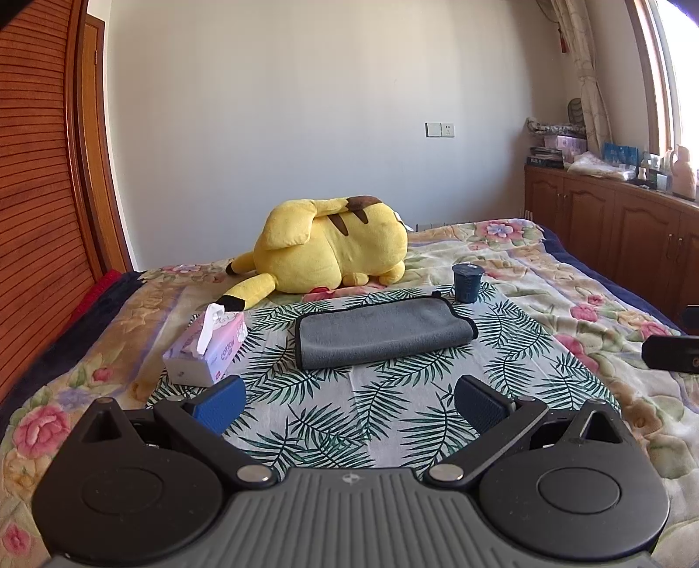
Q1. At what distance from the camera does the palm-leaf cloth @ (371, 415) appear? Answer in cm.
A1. About 39 cm

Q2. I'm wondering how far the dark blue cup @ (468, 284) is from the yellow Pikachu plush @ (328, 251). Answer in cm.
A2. About 33 cm

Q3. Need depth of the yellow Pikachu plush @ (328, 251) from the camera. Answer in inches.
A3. About 30 in

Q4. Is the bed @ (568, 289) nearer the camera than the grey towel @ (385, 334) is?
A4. Nope

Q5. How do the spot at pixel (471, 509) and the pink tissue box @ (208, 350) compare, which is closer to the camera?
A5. The spot at pixel (471, 509)

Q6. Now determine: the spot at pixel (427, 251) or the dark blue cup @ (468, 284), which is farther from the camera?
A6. The spot at pixel (427, 251)

